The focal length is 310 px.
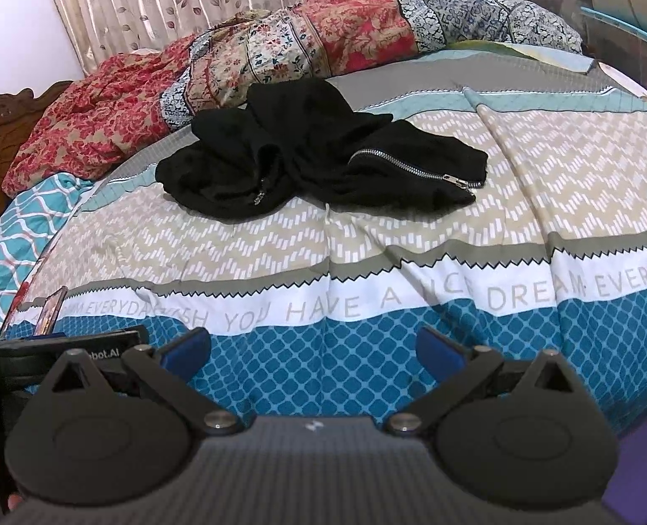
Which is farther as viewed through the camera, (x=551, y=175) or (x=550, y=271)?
(x=551, y=175)

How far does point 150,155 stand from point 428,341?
72.5 cm

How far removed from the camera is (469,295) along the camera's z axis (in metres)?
0.20

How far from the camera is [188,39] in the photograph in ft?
2.58

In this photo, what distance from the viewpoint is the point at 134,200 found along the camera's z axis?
1.599ft

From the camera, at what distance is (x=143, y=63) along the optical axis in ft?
2.73

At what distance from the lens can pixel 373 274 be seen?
240 mm

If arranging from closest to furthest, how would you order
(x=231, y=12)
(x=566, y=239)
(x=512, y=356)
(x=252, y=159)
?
1. (x=512, y=356)
2. (x=566, y=239)
3. (x=252, y=159)
4. (x=231, y=12)

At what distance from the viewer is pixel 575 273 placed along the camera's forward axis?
0.17m

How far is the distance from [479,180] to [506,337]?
15.7cm

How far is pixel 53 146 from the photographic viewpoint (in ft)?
2.12

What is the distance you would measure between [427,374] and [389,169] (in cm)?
20.7

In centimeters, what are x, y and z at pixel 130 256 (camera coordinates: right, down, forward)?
(-25.3, -0.7, 35.5)

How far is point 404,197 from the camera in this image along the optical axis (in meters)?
0.27

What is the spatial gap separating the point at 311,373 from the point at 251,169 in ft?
0.84

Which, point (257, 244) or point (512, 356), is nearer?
point (512, 356)

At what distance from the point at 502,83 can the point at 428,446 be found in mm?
588

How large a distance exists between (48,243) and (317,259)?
723 millimetres

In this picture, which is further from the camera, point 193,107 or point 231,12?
point 231,12

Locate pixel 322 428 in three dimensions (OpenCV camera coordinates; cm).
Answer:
(0.0, 3.2, 5.5)

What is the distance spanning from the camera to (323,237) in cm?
28.9

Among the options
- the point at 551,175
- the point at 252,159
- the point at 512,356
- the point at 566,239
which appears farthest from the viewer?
the point at 252,159

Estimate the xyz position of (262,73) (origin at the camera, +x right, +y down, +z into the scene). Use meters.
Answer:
(-0.134, -0.425, 0.598)
